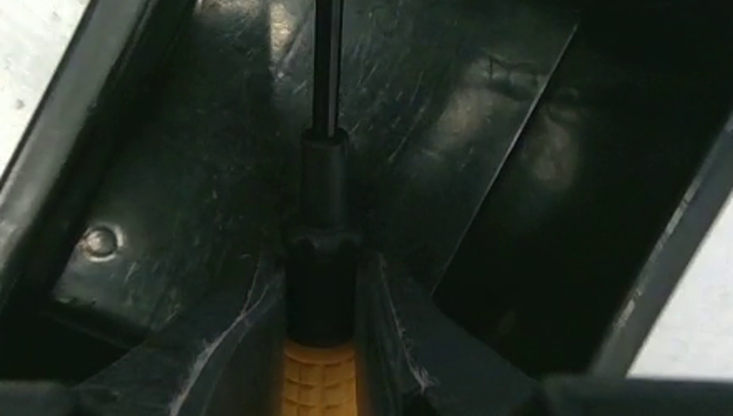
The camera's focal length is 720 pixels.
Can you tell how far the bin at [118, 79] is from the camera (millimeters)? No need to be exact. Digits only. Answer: 114
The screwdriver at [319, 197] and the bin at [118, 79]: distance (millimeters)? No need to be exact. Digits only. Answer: 41
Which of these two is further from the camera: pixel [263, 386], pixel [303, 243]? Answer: pixel [303, 243]
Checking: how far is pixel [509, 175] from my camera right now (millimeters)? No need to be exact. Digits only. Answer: 206
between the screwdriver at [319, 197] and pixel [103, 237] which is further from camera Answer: pixel [103, 237]
